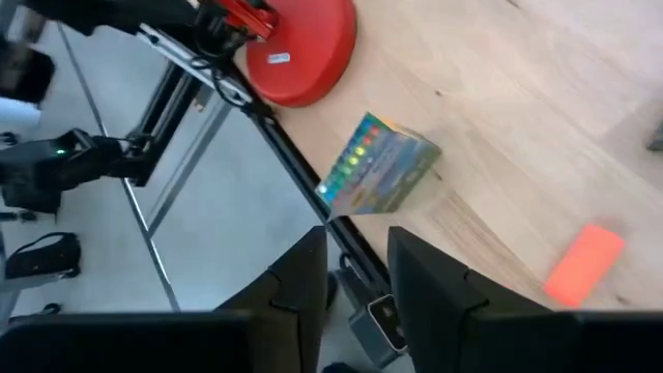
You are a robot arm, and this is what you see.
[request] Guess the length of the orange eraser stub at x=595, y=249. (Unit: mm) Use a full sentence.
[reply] Tip to tip, the orange eraser stub at x=595, y=249 measures about 58 millimetres.
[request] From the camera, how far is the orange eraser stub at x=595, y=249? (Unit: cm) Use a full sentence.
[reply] The orange eraser stub at x=595, y=249 is at a depth of 21.8 centimetres.
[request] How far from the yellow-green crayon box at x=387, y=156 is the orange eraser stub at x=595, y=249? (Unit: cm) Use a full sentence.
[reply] As the crow flies, the orange eraser stub at x=595, y=249 to the yellow-green crayon box at x=387, y=156 is 14.8 centimetres.
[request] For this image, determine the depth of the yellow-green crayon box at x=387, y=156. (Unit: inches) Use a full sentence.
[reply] The yellow-green crayon box at x=387, y=156 is at a depth of 9.0 inches.
